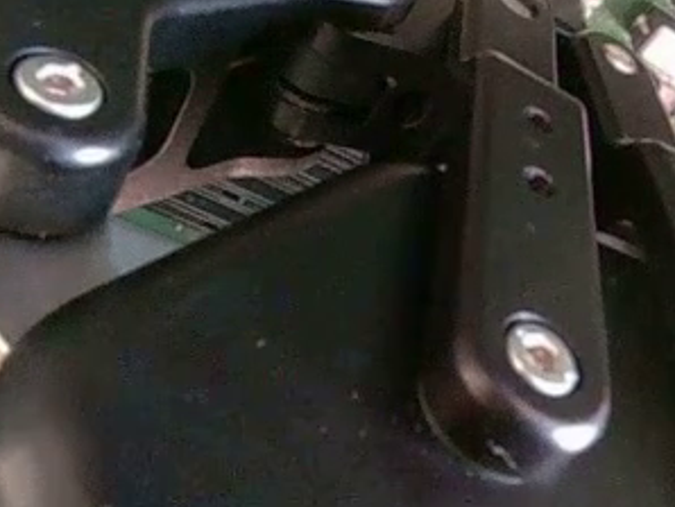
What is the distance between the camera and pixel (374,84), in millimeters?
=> Close to 105 mm.
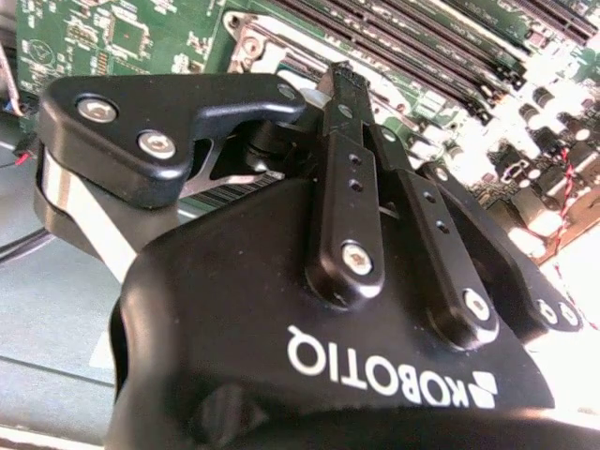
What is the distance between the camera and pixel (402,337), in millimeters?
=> Close to 64 mm.
